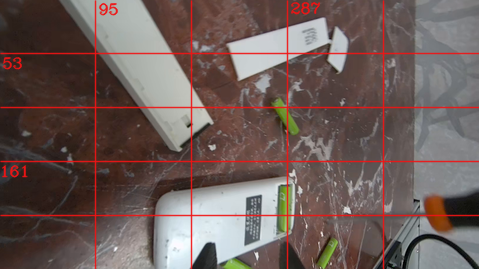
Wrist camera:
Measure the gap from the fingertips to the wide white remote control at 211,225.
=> ~5.7 centimetres.
